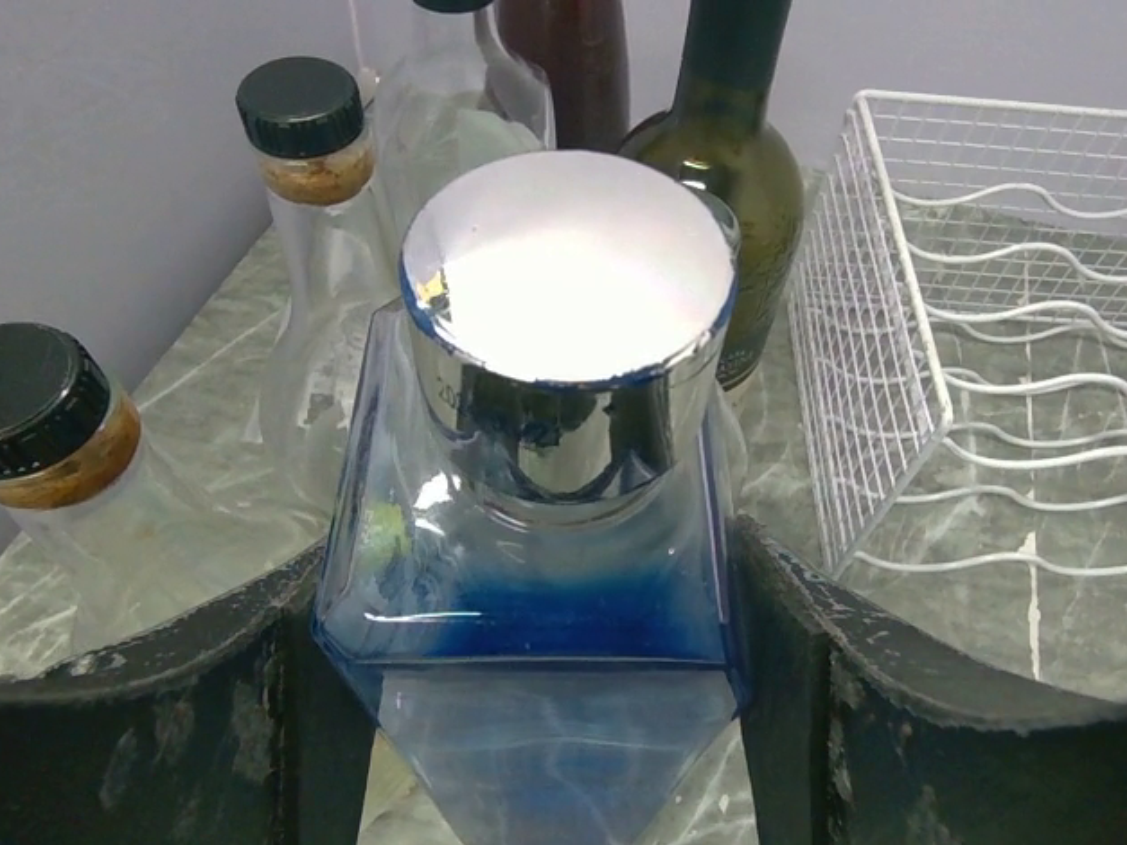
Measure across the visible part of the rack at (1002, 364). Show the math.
Actual size ≈ 24.3 cm
Opposite edges: (1072, 574), (1086, 109)
Size in pixels = sqrt((1086 - 1072)^2 + (574 - 109)^2) = 465 px
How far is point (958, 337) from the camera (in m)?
0.497
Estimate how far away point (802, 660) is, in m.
0.089
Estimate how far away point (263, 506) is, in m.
0.402
